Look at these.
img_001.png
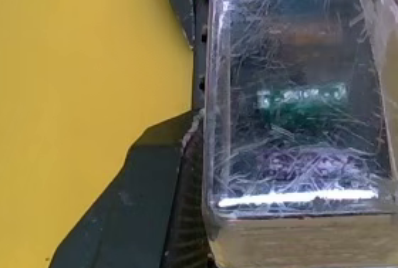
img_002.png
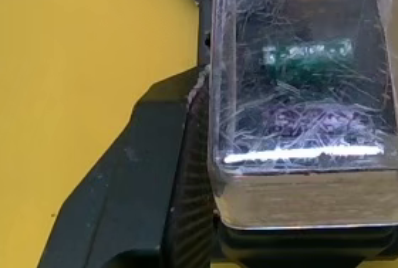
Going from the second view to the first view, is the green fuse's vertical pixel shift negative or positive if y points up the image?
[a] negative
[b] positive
[a] negative
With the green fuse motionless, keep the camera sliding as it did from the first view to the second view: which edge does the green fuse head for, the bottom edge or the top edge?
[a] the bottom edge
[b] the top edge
[b] the top edge
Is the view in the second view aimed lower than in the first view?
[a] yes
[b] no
[a] yes
